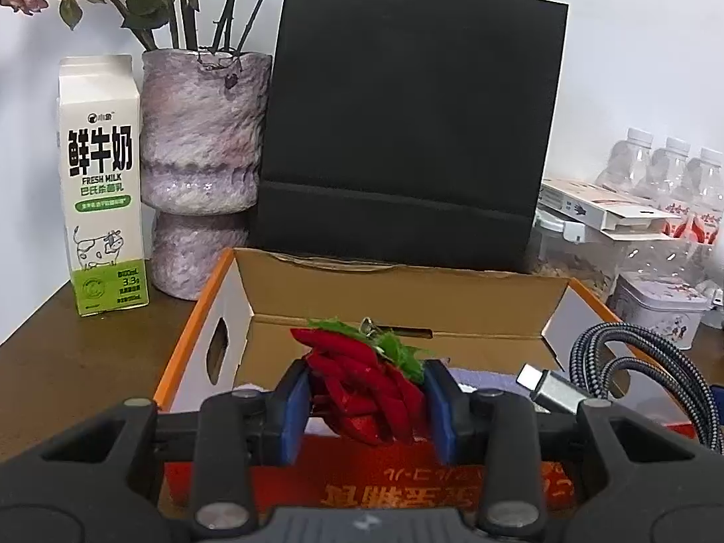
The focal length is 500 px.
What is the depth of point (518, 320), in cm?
46.6
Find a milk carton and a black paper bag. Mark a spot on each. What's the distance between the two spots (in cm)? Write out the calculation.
Milk carton: pixel (103, 191), depth ≈ 38.1 cm
Black paper bag: pixel (412, 119), depth ≈ 41.9 cm
Gap across the image ≈ 27.4 cm
Depth gap = 41.9 - 38.1 = 3.8 cm
Total distance = sqrt(gap across the image^2 + depth gap^2) = sqrt(27.4^2 + 3.8^2) = 27.7 cm
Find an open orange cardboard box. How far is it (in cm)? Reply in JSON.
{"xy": [185, 345], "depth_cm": 27.2}
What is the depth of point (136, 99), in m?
0.37
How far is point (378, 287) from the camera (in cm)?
44.3
